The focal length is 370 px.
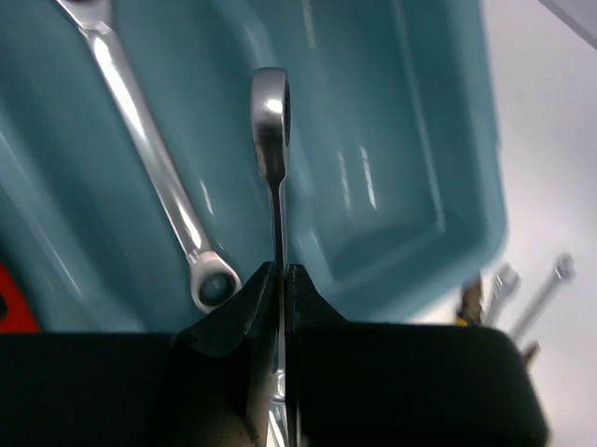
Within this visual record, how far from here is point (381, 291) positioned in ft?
0.794

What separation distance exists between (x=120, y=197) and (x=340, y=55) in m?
0.175

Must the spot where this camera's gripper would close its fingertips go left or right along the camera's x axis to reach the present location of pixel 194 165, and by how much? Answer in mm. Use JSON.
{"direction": "left", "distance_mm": 59}

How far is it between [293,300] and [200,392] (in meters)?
0.048

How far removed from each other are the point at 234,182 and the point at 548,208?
39.1 cm

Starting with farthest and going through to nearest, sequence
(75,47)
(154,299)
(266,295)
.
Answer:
1. (154,299)
2. (75,47)
3. (266,295)

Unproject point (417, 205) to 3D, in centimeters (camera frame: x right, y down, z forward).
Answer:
(9.6, -1.9, 28.5)

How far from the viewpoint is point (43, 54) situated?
7.47 inches

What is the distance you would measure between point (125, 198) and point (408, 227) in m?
0.203

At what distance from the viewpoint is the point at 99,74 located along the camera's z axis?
0.203 metres

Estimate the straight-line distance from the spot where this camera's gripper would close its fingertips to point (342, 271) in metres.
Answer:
0.122

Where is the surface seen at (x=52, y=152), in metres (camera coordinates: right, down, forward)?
(-0.132, -0.042, 0.196)

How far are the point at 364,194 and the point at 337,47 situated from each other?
4.29 inches

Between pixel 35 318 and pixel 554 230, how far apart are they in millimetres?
527

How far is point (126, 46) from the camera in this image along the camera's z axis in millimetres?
206

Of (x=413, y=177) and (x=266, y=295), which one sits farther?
(x=413, y=177)

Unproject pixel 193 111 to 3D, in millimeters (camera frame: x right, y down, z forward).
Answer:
(-63, -73, 225)

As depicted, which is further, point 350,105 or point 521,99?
point 521,99

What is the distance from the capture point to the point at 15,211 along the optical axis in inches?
7.49

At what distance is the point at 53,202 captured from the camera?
0.656 ft

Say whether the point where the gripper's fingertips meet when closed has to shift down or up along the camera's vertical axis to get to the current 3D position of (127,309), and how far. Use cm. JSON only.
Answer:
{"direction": "down", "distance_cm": 3.2}

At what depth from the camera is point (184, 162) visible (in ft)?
0.766

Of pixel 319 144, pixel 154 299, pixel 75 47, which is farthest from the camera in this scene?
pixel 319 144

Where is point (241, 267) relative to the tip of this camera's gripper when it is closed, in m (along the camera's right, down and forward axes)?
(-0.033, 0.011, 0.114)

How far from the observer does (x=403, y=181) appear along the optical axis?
0.932 ft

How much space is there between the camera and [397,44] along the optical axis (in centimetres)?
24.2

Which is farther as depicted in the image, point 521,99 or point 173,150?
point 521,99
